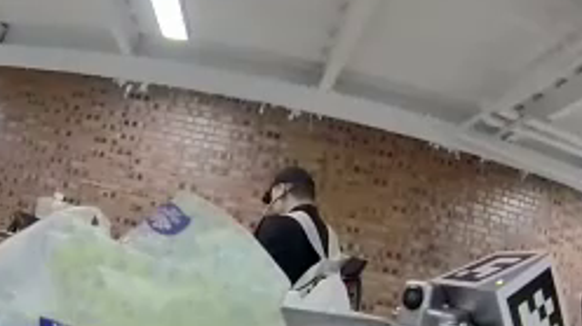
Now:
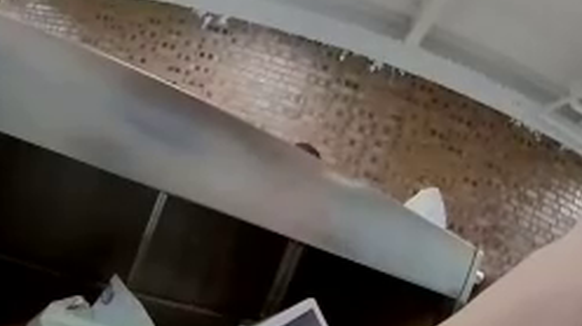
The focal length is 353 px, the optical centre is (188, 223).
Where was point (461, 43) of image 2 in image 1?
[370, 80]
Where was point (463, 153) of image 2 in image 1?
[389, 183]
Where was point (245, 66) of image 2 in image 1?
[169, 130]
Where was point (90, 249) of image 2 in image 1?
out of view
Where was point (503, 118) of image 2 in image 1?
[421, 144]
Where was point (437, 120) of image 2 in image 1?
[358, 157]
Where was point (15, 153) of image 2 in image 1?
out of view
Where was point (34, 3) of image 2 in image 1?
out of view
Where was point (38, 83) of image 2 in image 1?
out of view
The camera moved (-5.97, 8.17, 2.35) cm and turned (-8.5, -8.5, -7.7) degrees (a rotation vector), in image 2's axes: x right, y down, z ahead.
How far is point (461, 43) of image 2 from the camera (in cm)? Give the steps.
In image 1: (370, 80)
Lens distortion: too large to triangulate
Estimated depth ≈ 205.5 cm
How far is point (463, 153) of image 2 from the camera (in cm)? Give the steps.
In image 1: (389, 183)
Lens distortion: too large to triangulate
Estimated depth ≈ 207.9 cm
